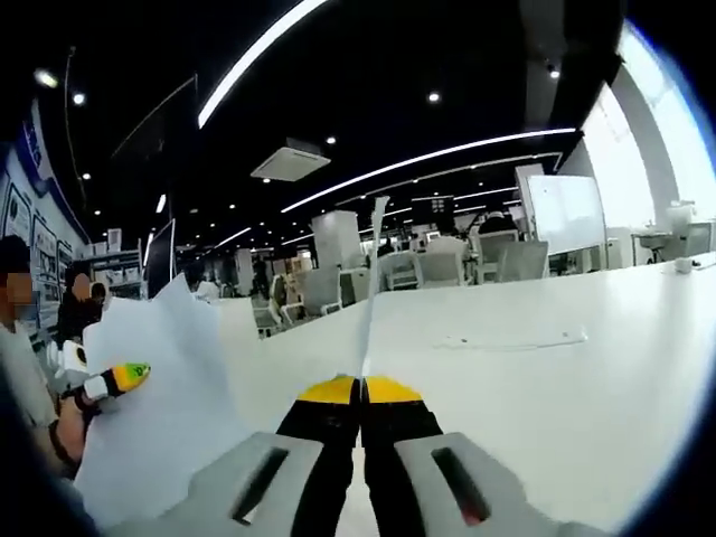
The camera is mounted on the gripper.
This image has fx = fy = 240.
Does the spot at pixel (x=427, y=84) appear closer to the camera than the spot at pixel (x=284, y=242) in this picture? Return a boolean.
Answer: True
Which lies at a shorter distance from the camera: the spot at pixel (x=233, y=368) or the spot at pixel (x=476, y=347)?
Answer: The spot at pixel (x=476, y=347).
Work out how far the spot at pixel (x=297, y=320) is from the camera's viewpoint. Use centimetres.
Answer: 240.4 cm.
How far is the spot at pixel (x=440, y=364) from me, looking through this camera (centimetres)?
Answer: 33.8 cm.
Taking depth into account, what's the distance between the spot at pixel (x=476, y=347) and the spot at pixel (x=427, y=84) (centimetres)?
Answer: 302.7 cm.
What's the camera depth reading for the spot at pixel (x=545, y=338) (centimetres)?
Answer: 30.2 cm.
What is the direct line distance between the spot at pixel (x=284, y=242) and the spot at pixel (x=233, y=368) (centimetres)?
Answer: 487.3 cm.
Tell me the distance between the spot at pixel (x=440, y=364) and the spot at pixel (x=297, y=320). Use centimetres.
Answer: 223.9 cm.
